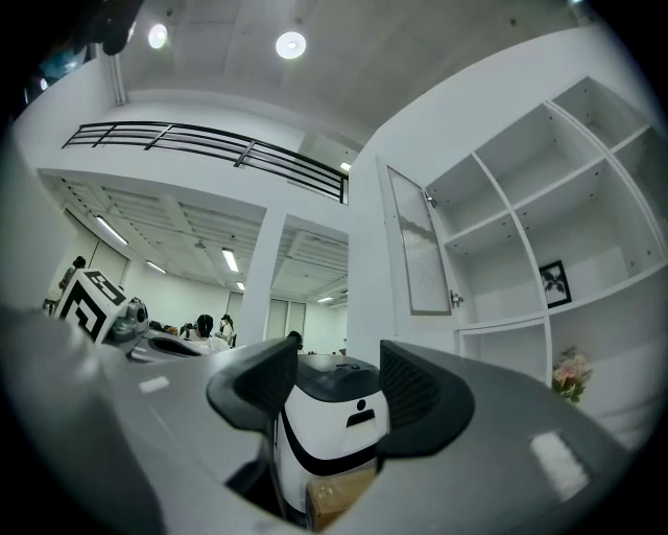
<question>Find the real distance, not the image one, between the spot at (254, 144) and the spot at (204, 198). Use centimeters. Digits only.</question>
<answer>119.8</answer>
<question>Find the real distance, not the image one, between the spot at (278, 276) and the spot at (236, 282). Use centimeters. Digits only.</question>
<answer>205.8</answer>
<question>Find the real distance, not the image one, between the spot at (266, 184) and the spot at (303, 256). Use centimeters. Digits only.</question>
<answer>151.6</answer>
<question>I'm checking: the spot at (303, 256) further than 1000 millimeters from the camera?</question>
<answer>Yes.</answer>
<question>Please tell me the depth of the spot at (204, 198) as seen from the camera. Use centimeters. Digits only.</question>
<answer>128.7</answer>
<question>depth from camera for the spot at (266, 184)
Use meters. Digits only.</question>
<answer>1.536</answer>
